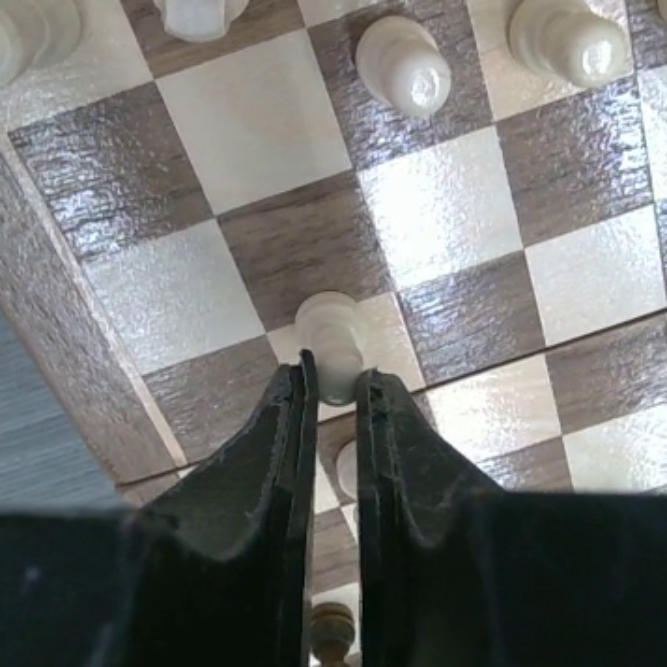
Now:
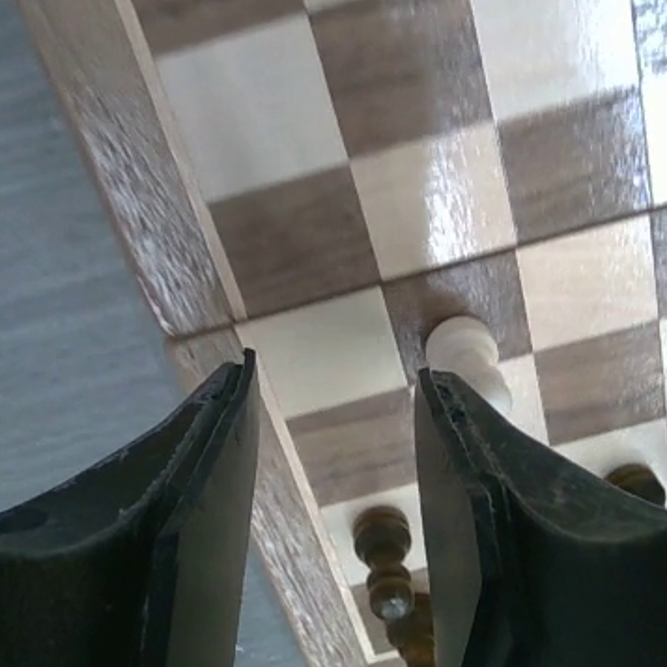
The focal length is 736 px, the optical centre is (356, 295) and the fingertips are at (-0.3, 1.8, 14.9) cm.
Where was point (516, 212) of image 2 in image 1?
[422, 361]
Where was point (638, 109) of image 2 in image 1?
[523, 270]
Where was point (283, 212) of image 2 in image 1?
[214, 377]
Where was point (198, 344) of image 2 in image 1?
[145, 487]
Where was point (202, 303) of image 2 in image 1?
[146, 454]
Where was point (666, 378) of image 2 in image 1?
[573, 481]
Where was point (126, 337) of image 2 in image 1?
[86, 466]
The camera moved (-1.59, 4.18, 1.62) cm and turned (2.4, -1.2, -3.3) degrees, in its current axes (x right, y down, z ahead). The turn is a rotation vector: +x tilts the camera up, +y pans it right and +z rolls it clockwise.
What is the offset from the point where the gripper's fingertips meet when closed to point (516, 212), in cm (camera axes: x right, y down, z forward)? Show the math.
In image 1: (422, 361)
Lens distortion: small
With the camera's turn undone = (422, 361) rotated by (-2.4, 1.2, 3.3) degrees = (433, 397)
Shift in y = 397 - 212 = 185 px
Pixels from centre = 397 - 295 = 102 px
Depth = (focal length * move down - pixels from centre * move ahead) / shift = (736 * 4.18 - 102 * 1.62) / 185 = (3076.48 - 165.24) / 185 = 2911.24 / 185 = 15.7 cm
Right of the camera = (x - centre x) * depth / focal length = (516 - 356) * 15.7 / 736 = 3.4 cm
Down from the camera = (y - centre y) * depth / focal length = (212 - 295) * 15.7 / 736 = -1.8 cm
From the fingertips = (right, down, depth) - fingertips = (3.4, -1.8, 15.7) - (-0.3, 1.8, 14.9) = (3.7, -3.6, 0.8) cm
Would the fingertips close on that exact spot? no
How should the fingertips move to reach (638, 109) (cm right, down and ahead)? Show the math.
In image 1: (523, 270)
Lens distortion: small
With the camera's turn undone = (523, 270) rotated by (-2.4, 1.2, 3.3) degrees = (540, 311)
Shift in y = 311 - 109 = 202 px
Pixels from centre = 311 - 295 = 16 px
Depth = (focal length * move down - pixels from centre * move ahead) / shift = (736 * 4.18 - 16 * 1.62) / 202 = (3076.48 - 25.92) / 202 = 3050.56 / 202 = 15.1 cm
Right of the camera = (x - centre x) * depth / focal length = (638 - 356) * 15.1 / 736 = 5.8 cm
Down from the camera = (y - centre y) * depth / focal length = (109 - 295) * 15.1 / 736 = -3.8 cm
From the fingertips = (right, down, depth) - fingertips = (5.8, -3.8, 15.1) - (-0.3, 1.8, 14.9) = (6.1, -5.6, 0.2) cm
Would the fingertips close on that exact spot? no
